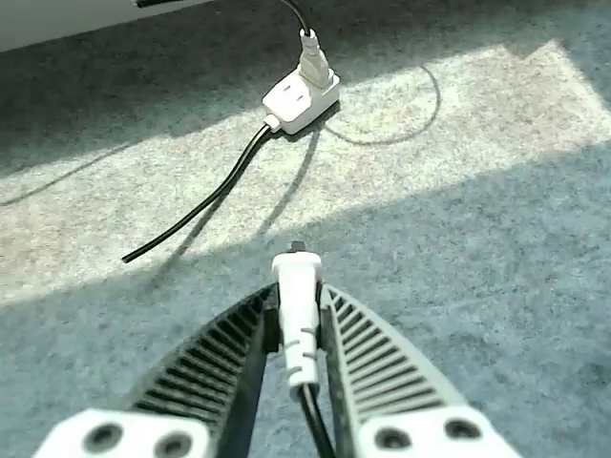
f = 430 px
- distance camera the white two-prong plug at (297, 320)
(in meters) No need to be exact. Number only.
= 0.12
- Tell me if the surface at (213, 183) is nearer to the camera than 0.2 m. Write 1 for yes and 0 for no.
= 0
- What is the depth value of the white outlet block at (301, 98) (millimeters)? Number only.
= 283
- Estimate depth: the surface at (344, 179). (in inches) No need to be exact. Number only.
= 11
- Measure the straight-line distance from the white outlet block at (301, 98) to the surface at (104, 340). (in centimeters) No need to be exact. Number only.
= 19
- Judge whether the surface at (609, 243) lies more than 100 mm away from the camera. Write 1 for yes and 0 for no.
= 1
